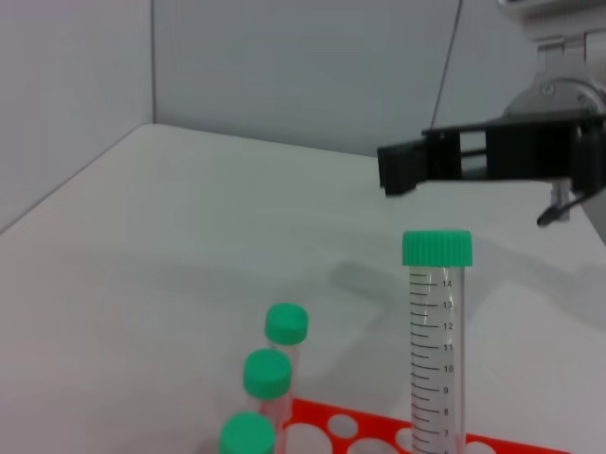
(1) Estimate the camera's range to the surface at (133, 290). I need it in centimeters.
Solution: 46.6 centimeters.
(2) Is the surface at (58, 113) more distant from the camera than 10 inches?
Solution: Yep.
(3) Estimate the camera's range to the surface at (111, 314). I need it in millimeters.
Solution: 439 millimeters.
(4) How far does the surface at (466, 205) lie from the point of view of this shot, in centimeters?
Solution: 67.8 centimeters.
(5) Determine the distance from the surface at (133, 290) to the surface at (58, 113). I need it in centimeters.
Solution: 21.3 centimeters.
